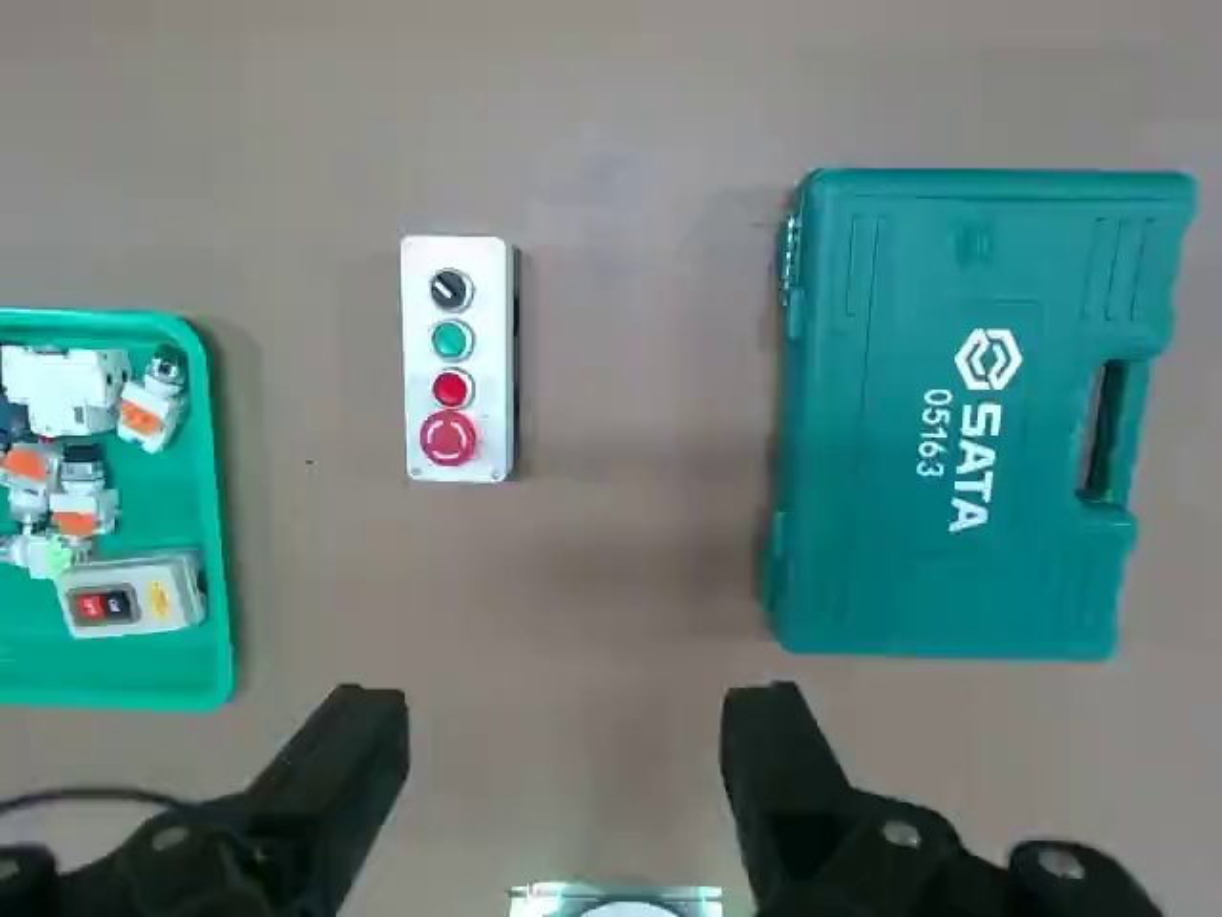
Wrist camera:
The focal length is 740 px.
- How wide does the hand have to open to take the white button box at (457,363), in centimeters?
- 7.7 centimeters
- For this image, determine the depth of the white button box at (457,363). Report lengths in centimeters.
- 50.8 centimeters
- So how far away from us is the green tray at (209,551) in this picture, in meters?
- 0.593 meters
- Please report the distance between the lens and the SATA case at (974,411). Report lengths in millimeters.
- 502 millimeters
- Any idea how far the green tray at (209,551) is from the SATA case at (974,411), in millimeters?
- 591 millimeters
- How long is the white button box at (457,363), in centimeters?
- 16.7 centimeters
